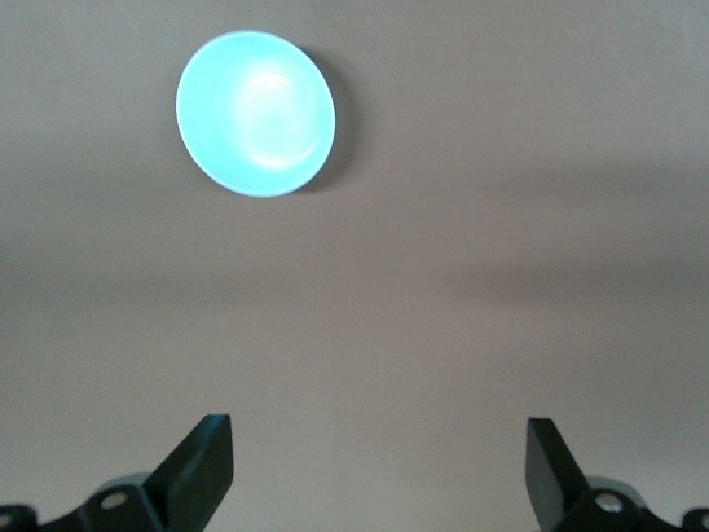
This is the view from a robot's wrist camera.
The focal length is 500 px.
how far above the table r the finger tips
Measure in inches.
11.4
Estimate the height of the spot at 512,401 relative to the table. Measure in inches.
0.0
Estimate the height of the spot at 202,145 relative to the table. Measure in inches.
1.3
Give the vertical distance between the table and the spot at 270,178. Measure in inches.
0.8
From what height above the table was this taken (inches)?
16.8
